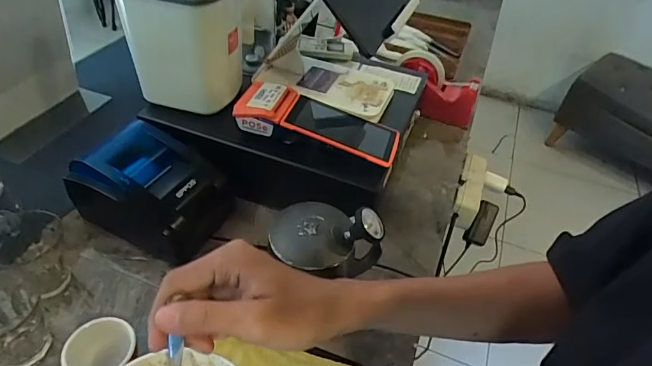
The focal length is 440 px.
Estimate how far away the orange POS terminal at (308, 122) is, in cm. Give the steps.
Edge pixels: (236, 102), (399, 143)
Physical span ≈ 22.9 cm
Apparent span = √((399 - 236)² + (143 - 102)²) = 168 px
Distance from the camera = focal length × physical span / apparent span = 440 × 22.9 / 168 = 60.0 cm
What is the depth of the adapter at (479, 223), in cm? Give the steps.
Edge pixels: (490, 202), (470, 244)
Physical span ≈ 7.8 cm
Apparent span = √((490 - 470)² + (244 - 202)²) = 47 px
Distance from the camera = focal length × physical span / apparent span = 440 × 7.8 / 47 = 73.0 cm
